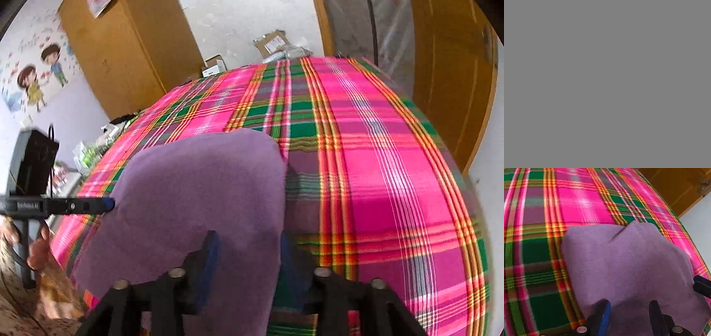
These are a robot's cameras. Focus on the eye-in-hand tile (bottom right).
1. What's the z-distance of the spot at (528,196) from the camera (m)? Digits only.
0.199
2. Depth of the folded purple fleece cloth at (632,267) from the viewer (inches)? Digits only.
6.4
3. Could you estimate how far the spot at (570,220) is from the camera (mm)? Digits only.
209
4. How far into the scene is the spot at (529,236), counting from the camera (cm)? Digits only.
16.2
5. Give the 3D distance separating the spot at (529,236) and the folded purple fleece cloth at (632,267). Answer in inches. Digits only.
5.6
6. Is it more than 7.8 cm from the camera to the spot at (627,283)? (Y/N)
Y
